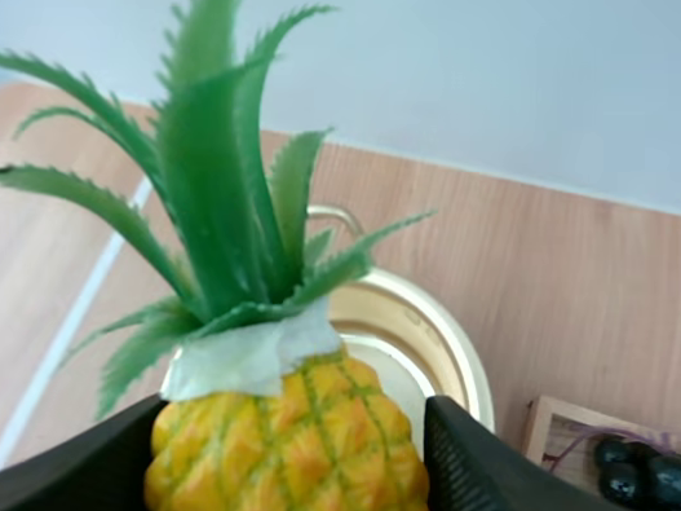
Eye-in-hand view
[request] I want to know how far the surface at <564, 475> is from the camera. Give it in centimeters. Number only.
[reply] 26.0
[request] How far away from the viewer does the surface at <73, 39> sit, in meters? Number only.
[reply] 0.406
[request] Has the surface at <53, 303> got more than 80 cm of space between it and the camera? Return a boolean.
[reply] False
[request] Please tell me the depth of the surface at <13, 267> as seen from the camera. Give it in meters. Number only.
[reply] 0.405
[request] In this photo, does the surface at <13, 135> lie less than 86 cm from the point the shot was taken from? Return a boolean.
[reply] True
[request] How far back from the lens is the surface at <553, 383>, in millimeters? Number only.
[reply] 292
